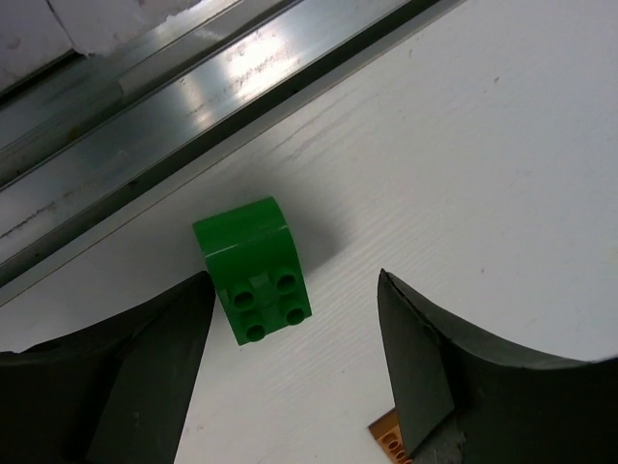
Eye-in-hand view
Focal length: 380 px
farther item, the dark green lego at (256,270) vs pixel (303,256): pixel (303,256)
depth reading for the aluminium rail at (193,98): 12 centimeters
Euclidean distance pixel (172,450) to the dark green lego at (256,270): 6 centimeters
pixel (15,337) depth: 13 centimeters
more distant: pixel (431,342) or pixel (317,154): pixel (317,154)
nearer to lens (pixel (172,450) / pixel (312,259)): pixel (172,450)
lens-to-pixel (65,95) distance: 11 centimeters
